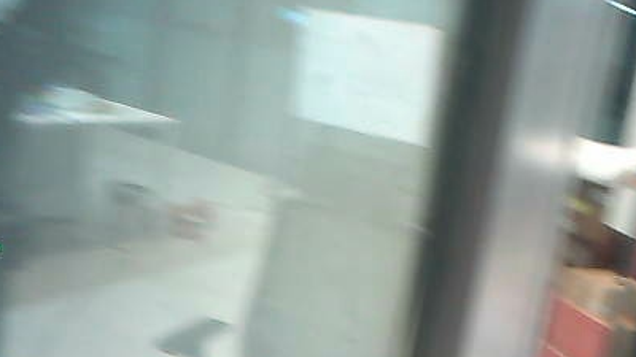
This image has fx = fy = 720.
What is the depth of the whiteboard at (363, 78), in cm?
75.8
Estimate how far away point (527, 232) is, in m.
0.942
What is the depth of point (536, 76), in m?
0.844
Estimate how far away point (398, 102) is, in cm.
79.5
